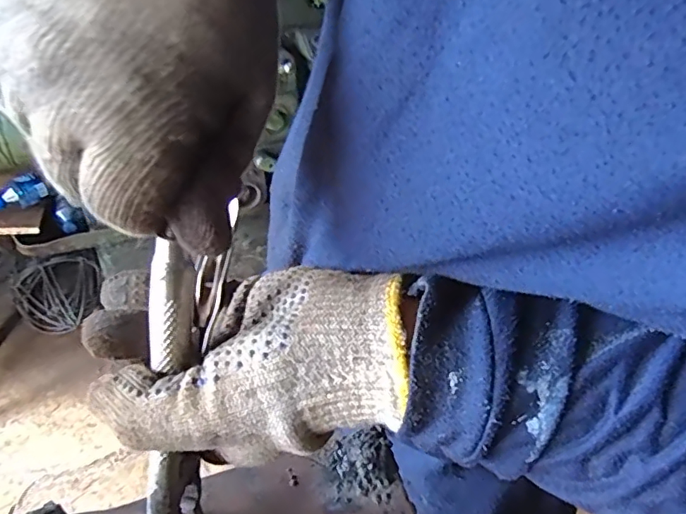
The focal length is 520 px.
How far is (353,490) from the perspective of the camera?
0.30m

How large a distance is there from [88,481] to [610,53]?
4.542ft

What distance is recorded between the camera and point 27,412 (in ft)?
4.51

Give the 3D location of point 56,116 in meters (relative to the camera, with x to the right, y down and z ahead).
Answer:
(-0.084, -0.041, 0.160)

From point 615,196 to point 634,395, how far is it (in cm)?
10.4

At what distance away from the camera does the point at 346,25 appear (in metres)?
0.18

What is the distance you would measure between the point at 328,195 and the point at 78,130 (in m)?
0.10

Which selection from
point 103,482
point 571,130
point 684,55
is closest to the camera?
point 684,55

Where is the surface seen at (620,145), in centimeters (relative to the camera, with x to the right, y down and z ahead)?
(7.1, -2.8, 12.8)

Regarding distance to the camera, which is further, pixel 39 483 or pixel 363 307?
pixel 39 483

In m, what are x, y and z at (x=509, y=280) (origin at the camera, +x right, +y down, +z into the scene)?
(0.066, 0.009, 0.200)

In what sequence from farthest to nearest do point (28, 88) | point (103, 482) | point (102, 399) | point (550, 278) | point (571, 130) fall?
point (103, 482) → point (102, 399) → point (550, 278) → point (28, 88) → point (571, 130)

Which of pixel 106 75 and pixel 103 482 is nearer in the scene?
pixel 106 75

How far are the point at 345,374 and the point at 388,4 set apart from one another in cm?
13.2

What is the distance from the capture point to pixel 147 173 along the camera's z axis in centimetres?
16.7

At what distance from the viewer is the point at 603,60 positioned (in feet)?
0.40

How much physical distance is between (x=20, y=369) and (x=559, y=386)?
161.7cm

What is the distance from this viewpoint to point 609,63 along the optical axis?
4.80 inches

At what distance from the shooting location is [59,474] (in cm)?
124.2

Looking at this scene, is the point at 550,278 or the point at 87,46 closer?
the point at 87,46

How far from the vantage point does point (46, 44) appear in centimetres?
15.2

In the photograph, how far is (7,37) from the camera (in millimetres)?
162
